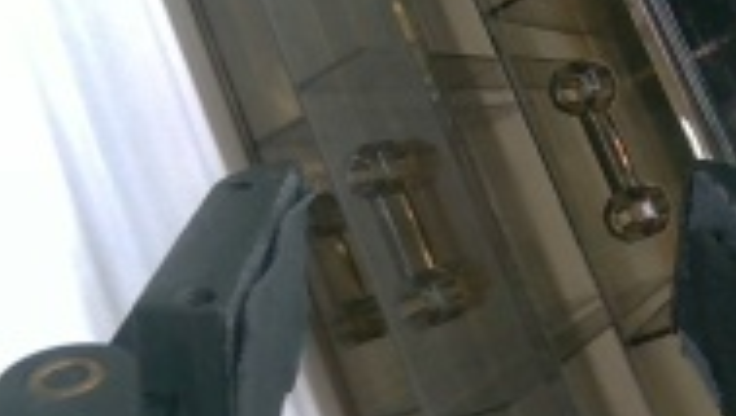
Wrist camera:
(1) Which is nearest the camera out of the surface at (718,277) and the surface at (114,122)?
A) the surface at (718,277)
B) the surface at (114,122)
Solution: A
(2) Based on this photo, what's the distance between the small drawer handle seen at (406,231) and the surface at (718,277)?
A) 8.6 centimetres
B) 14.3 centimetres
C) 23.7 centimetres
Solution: A
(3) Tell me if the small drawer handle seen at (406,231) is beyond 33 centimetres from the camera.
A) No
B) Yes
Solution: A
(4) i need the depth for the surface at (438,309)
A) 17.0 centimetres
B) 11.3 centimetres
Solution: A
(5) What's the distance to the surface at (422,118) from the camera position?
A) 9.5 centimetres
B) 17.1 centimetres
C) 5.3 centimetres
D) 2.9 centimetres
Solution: B
